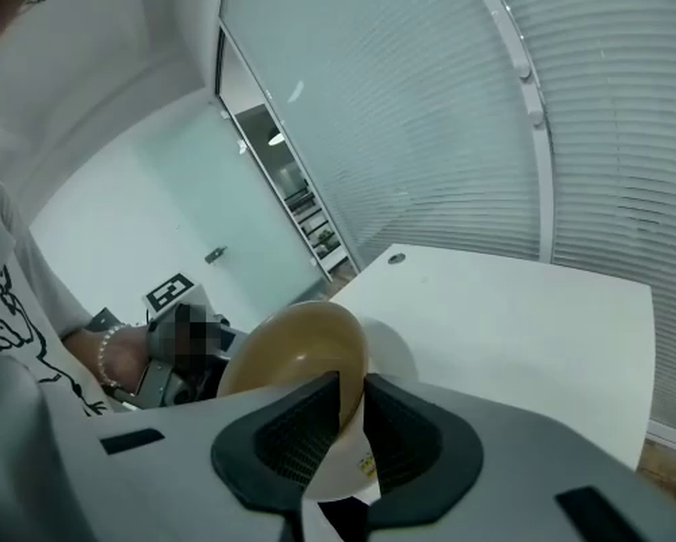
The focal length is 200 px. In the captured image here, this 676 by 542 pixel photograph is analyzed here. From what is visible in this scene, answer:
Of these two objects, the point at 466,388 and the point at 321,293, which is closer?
the point at 466,388

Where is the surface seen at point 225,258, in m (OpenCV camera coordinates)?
(-1.059, -0.120, 1.796)

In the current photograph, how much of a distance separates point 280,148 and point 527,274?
371.7 centimetres

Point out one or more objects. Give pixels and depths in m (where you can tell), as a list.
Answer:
- white table [524, 332]: 0.281 m
- brown bowl [296, 340]

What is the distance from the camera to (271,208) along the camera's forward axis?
1894mm

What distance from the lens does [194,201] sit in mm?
1579

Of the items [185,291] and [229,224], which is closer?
[185,291]

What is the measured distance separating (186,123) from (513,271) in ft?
8.022

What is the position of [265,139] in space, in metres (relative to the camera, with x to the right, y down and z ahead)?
(-1.222, -2.177, 2.971)

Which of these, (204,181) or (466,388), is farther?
(204,181)

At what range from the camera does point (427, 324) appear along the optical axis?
420mm

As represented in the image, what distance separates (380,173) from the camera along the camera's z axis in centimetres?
73.4

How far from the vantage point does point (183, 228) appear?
5.198 feet

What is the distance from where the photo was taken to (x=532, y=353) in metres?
0.245

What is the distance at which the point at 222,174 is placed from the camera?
5.356 ft

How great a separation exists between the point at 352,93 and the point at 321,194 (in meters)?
0.637

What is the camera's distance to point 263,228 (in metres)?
1.900

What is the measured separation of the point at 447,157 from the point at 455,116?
11.8cm
